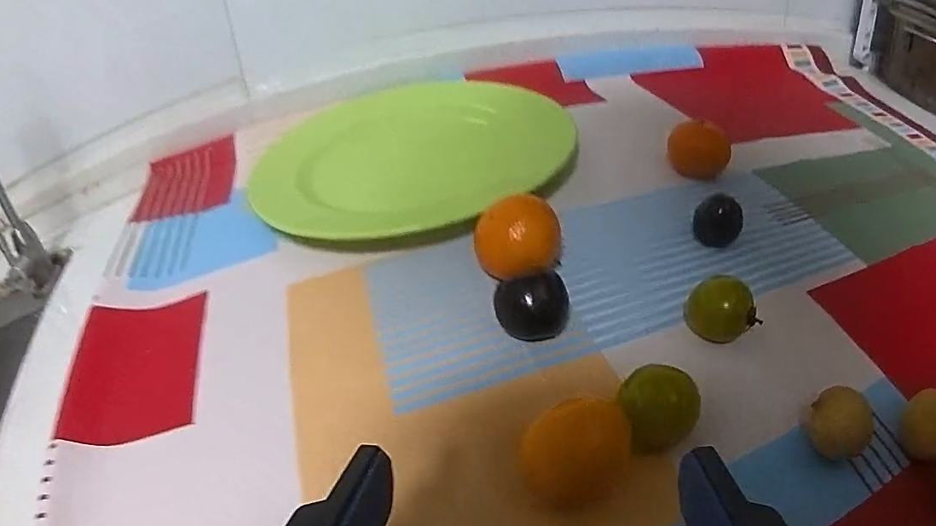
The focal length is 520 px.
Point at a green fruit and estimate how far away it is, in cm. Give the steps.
Pixel: (659, 419)
Opposite edges: (649, 364), (674, 446)
Size in pixels = sqrt((674 - 649)^2 + (446 - 364)^2) = 86 px
True size ≈ 3.0 cm
Depth = focal length * true size / size in pixels = 520 * 3.0 / 86 = 18.1 cm
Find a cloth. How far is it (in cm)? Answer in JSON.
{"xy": [141, 364], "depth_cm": 20.9}
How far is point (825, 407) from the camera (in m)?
0.164
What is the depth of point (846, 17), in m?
0.521
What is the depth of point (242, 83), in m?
0.366
